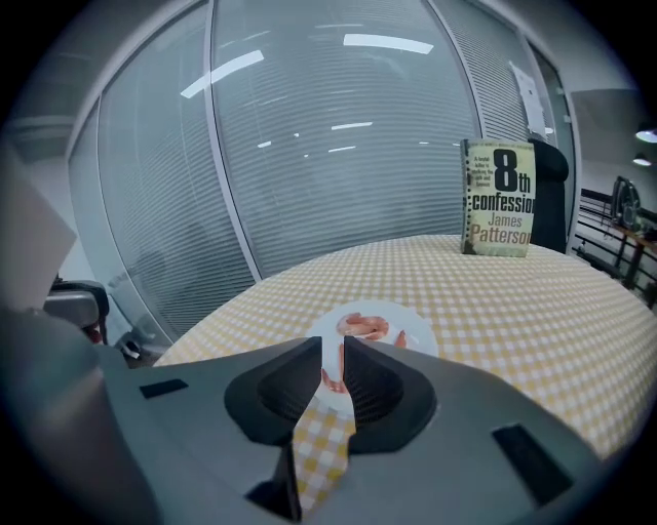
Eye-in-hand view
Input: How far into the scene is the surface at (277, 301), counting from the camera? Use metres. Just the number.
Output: 0.29
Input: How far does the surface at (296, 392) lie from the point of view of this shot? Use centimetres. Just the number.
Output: 7
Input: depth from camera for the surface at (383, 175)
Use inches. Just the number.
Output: 19
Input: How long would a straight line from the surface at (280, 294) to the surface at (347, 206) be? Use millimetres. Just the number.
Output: 387
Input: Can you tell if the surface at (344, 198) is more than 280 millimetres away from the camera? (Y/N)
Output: Y
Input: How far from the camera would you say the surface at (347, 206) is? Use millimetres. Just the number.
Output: 538
